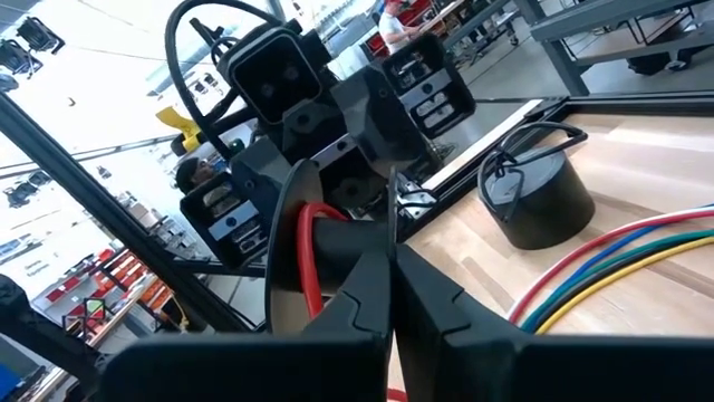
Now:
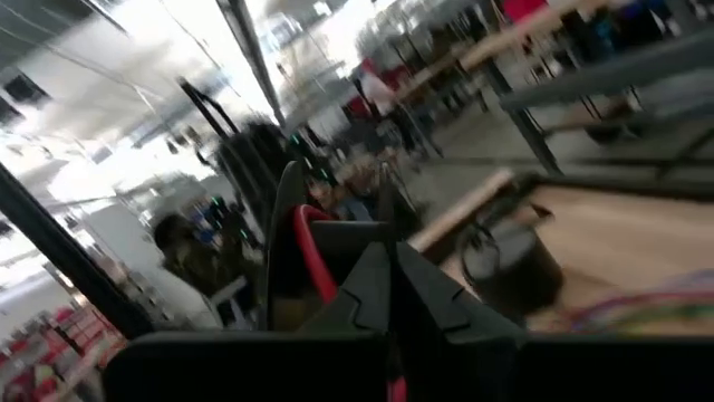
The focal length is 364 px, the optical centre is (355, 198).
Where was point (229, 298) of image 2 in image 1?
hidden
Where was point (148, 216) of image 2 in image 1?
[172, 163]
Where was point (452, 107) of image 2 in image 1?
[478, 42]
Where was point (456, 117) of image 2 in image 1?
[483, 53]
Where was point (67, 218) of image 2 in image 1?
[99, 167]
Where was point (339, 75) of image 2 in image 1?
[357, 10]
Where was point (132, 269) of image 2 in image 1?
[162, 214]
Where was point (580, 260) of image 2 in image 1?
[613, 186]
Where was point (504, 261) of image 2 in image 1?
[527, 187]
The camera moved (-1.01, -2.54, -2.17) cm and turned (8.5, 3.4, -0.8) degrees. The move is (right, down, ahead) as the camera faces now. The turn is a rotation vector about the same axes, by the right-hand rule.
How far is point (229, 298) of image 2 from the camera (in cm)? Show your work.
Same point in image 1: hidden, so can't triangulate
Depth ≈ 242.7 cm
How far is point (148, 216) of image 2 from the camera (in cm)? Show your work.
Same point in image 1: (172, 163)
Lens distortion: small
Without the rotation = (172, 163) rotated by (-8.5, -3.4, 0.8) degrees = (145, 214)
Shift in x = 145 - 148 = -3 px, too small to triangulate
Depth ≈ 491.7 cm
